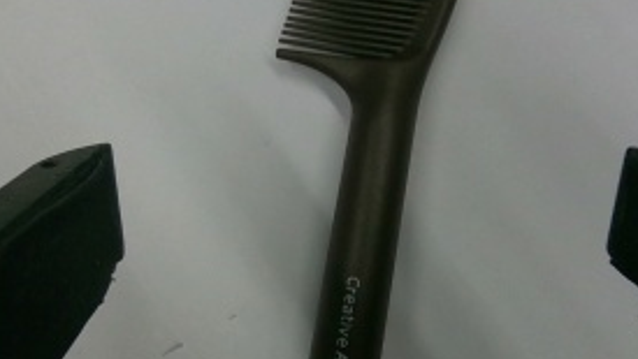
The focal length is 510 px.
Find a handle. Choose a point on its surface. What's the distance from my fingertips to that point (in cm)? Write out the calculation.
Where the fingertips would meet: pixel (361, 160), depth: about 11.2 cm
Handle: pixel (349, 339), depth: about 12.8 cm
Ahead = object depth - fingertip depth = 12.8 - 11.2 = 1.6 cm
Right of the fingertips: about -0.2 cm
Down from the fingertips: about 4.6 cm
Total distance = sqrt(ahead^2 + right^2 + down^2) = sqrt(1.6^2 + (-0.2)^2 + 4.6^2) = 4.9 cm
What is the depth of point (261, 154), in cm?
15.6
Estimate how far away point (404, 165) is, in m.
0.14
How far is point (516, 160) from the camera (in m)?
0.15
